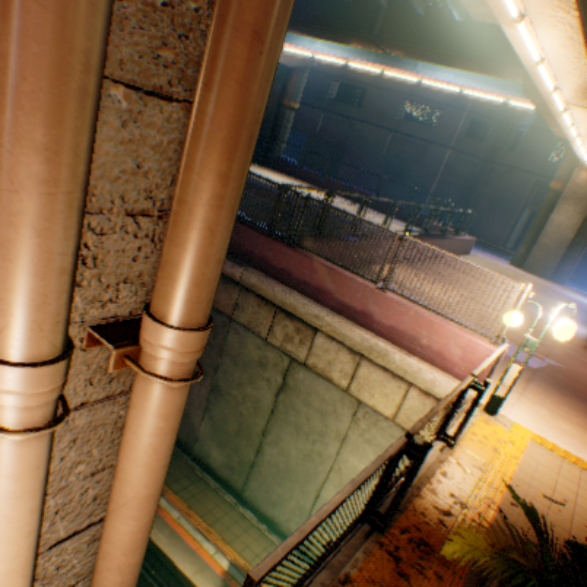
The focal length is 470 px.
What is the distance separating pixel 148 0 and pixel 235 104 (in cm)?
40

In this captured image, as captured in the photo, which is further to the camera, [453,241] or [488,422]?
[453,241]

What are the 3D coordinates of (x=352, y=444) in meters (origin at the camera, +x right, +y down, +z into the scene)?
(1.33, 3.48, 10.48)

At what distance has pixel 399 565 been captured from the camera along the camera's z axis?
4420 millimetres

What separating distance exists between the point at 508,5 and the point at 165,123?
834 cm

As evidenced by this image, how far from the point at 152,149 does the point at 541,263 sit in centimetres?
2964

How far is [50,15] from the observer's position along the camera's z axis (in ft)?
2.80

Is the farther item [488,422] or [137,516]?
[488,422]

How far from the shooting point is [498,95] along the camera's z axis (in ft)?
79.9

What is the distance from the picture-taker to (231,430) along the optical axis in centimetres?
1255

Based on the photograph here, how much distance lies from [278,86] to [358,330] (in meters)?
30.6

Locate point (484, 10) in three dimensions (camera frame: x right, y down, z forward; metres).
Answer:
(4.08, -6.04, 10.95)

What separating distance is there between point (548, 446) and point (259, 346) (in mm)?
6531

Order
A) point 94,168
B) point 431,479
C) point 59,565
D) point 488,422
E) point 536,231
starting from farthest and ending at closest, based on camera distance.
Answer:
point 536,231 > point 488,422 > point 431,479 > point 59,565 > point 94,168

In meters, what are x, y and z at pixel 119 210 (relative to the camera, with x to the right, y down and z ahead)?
(-0.59, -0.27, 1.56)

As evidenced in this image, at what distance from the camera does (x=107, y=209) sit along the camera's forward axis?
1.52 m

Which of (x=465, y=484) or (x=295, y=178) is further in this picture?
(x=295, y=178)

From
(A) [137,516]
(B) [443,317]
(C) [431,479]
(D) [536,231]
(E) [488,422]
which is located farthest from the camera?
(D) [536,231]

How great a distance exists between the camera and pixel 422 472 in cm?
620

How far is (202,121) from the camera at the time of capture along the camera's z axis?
52.3 inches

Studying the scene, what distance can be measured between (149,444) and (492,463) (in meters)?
6.48

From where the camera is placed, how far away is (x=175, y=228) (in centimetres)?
143

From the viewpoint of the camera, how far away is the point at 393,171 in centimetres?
4348
